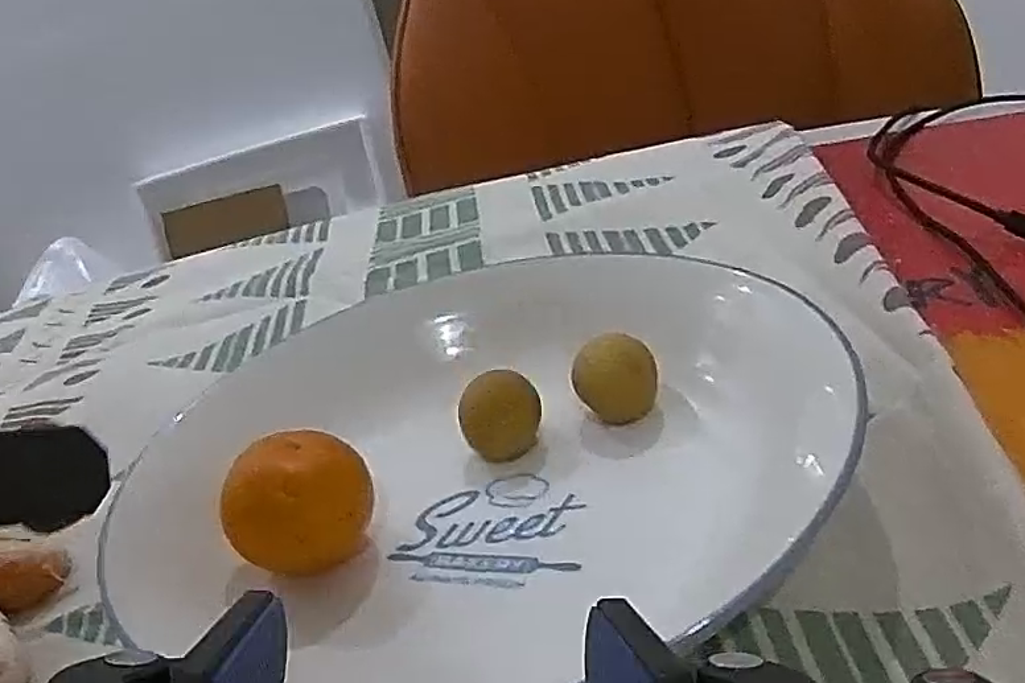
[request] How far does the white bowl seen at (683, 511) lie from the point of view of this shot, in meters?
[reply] 0.256 meters
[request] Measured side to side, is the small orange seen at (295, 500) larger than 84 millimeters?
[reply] Nope
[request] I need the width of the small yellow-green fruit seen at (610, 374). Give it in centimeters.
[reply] 2.8 centimeters
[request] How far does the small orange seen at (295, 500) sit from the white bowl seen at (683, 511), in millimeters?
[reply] 104 millimeters
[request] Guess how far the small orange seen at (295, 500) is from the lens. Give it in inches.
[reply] 10.4 inches
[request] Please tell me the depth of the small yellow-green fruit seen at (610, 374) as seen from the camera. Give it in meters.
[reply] 0.294 meters
